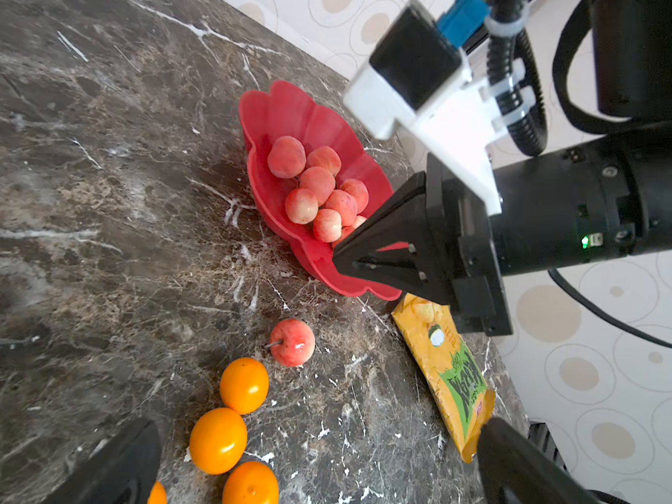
Question: Would a move to the left bring the gripper in line with the red scalloped fruit bowl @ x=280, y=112?
A) No
B) Yes
Answer: B

Question: Would a move to the left bring the gripper in line with the orange fruit @ x=251, y=487?
A) No
B) Yes
Answer: B

Question: Would a 80 cm advance of the TCP along its approach vector fall short of the red scalloped fruit bowl?
A) No
B) Yes
Answer: A

Question: From the tips of the fingers, how far forward along the approach axis is the orange fruit @ x=251, y=487?
A) 2.2 cm
B) 4.8 cm
C) 1.0 cm
D) 10.4 cm
Answer: B

